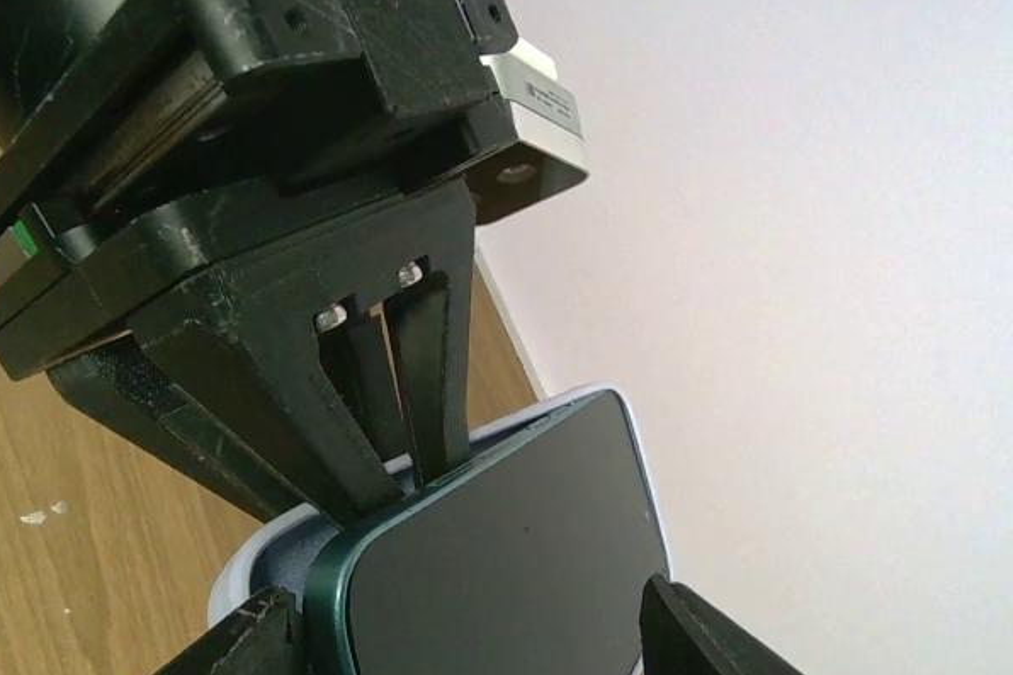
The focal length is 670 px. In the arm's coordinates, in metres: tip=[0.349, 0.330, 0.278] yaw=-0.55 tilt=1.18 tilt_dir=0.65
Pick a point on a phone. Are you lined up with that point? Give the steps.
Phone: at (502, 595)
Spot straight below the gripper: (433, 635)
Error right in the image: about 0.020 m
Error up in the image: about 0.011 m
Image right, in the arm's axes = (cos(yaw), sin(yaw)) = (cos(-0.55), sin(-0.55)) = (0.853, -0.523)
Image up, in the arm's axes = (-sin(yaw), cos(yaw)) = (0.523, 0.853)
Move = error right * image right + error up * image up = 0.020 * (0.853, -0.523) + 0.011 * (0.523, 0.853) = (0.023, -0.001) m
Goal = tip + move = (0.349, 0.330) + (0.023, -0.001) = (0.372, 0.329) m
Distance to move = sqrt(0.023^2 + (-0.001)^2) = 0.023 m
Lined up (within 0.02 m)? 0.023 >= 0.02, so no
